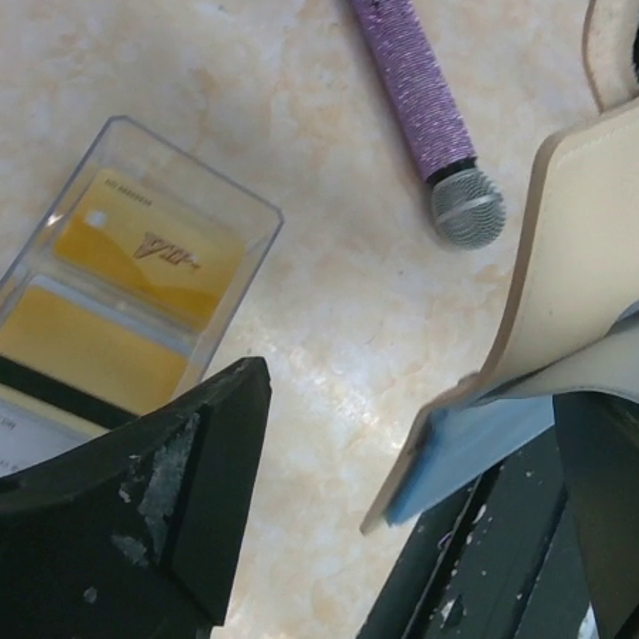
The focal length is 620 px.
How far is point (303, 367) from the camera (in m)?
0.375
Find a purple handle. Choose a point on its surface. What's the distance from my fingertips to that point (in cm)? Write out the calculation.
Where the fingertips would meet: at (406, 378), depth ≈ 14.9 cm
Purple handle: at (432, 121), depth ≈ 42.8 cm
Forward = object depth - fingertip depth = 42.8 - 14.9 = 27.9 cm
Right of the fingertips ≈ 1.8 cm
Down from the fingertips ≈ -14.3 cm
Distance = sqrt(forward^2 + right^2 + down^2) = sqrt(27.9^2 + 1.8^2 + (-14.3)^2) = 31.4 cm
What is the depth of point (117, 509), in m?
0.074
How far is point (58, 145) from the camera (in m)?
0.330
